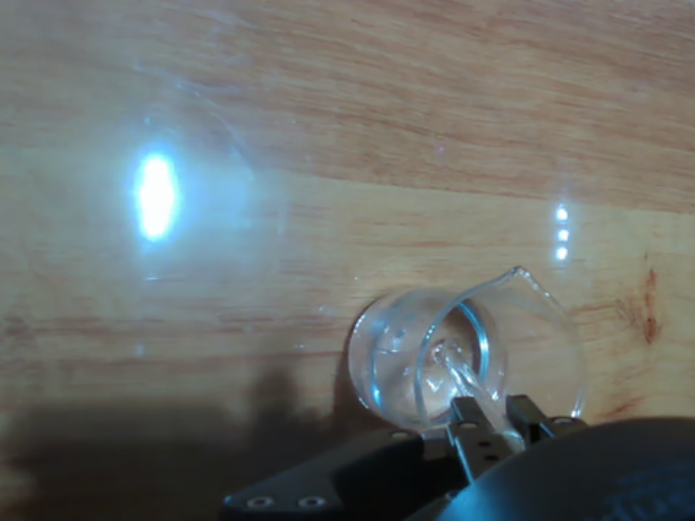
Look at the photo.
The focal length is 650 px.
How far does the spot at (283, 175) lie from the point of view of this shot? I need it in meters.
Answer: 0.371m
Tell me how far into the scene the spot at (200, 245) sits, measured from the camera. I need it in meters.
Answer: 0.355m
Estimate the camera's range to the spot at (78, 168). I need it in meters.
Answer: 0.339m
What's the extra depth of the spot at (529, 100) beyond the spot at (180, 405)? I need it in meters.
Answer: 0.073m
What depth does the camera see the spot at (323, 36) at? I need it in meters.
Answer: 0.381m
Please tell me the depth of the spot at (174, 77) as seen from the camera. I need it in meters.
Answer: 0.355m
